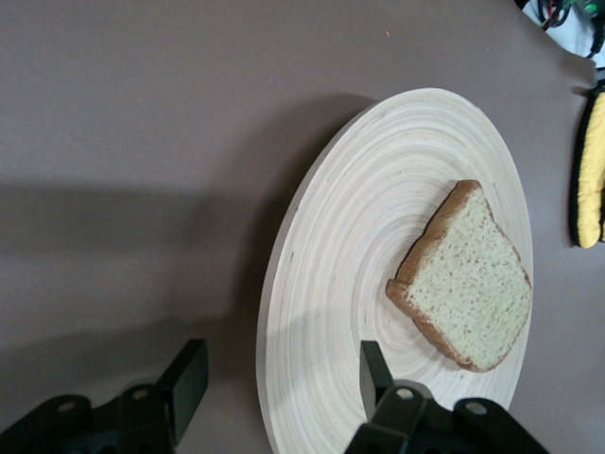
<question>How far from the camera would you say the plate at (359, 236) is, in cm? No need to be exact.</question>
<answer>24</answer>
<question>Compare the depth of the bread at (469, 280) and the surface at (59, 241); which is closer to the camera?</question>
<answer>surface at (59, 241)</answer>
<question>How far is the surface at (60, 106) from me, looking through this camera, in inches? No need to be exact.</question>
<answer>6</answer>
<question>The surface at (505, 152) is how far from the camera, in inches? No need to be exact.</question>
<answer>12</answer>
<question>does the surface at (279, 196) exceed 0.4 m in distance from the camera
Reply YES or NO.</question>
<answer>NO.</answer>
